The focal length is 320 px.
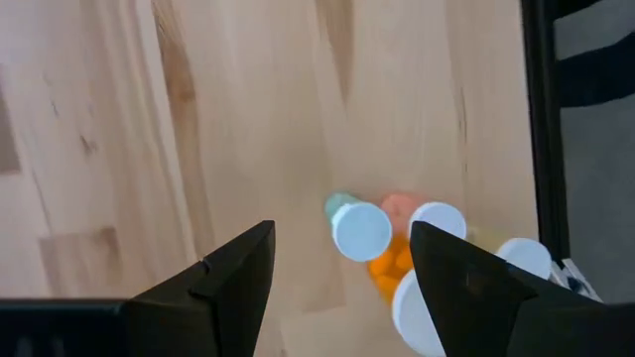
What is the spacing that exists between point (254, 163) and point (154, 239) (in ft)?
0.25

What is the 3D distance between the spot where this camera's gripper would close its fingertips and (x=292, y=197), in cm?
9.8

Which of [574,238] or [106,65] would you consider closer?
[106,65]

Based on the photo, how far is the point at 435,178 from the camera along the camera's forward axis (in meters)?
0.21

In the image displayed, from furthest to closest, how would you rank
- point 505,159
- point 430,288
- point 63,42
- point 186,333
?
point 505,159 > point 63,42 > point 430,288 > point 186,333

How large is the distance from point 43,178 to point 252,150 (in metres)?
0.12

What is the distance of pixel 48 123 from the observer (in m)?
0.18

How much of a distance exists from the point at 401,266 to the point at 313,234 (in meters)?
0.06

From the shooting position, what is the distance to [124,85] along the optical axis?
0.609ft

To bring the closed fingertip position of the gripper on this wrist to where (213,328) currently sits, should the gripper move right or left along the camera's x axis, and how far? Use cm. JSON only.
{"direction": "left", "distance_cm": 2.9}

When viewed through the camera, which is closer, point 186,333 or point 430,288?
point 186,333

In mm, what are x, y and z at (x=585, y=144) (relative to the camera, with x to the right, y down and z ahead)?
(186, -26, 222)

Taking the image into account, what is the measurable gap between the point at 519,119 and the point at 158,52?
232mm

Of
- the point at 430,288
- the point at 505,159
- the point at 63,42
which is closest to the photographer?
the point at 430,288

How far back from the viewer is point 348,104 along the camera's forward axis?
0.20 m

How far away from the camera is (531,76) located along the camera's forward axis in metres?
0.21

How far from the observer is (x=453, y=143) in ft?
0.69

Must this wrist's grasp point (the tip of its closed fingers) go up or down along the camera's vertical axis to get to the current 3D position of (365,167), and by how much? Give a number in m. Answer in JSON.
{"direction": "up", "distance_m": 0.028}

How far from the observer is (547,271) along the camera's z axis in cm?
16.6

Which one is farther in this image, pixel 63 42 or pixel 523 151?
pixel 523 151

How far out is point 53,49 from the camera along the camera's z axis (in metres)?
0.18

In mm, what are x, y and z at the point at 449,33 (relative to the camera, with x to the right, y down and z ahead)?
(83, -94, 203)

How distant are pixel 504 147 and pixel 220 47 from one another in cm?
19.3

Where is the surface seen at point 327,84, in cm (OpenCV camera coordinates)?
(0.5, -6.0, 19.8)

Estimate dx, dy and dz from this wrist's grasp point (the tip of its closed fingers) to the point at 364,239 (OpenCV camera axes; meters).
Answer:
(0.012, 0.010, 0.048)

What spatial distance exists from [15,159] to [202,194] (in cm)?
10.7

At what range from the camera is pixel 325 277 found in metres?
0.21
